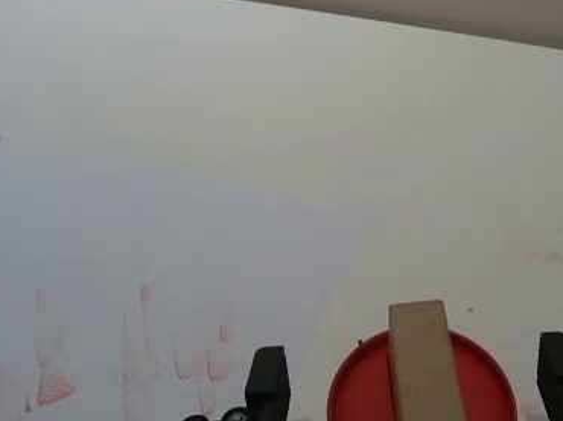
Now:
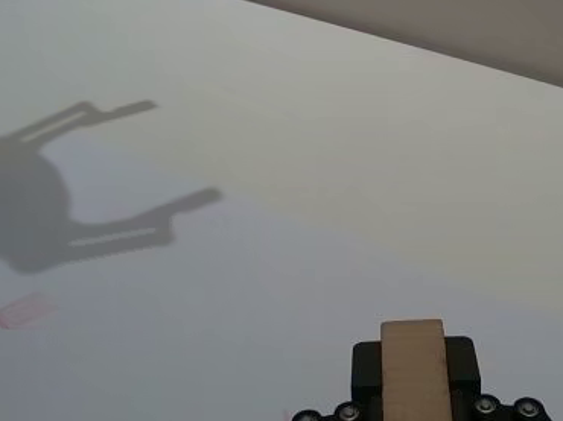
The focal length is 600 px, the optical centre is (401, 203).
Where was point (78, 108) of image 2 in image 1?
out of view
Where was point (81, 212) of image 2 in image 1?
out of view
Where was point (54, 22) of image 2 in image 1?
out of view
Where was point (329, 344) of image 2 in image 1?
[92, 235]
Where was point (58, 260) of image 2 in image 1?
out of view
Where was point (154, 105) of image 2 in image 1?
out of view
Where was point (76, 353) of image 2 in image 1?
out of view
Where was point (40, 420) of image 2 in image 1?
out of view
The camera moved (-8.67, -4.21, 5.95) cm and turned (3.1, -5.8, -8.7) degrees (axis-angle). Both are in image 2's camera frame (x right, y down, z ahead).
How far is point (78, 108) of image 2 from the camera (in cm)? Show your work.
In image 1: out of view, so can't triangulate
Depth by eye ≈ 31.3 cm
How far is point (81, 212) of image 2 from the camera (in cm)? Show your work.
In image 1: out of view, so can't triangulate
Depth by eye ≈ 26.0 cm
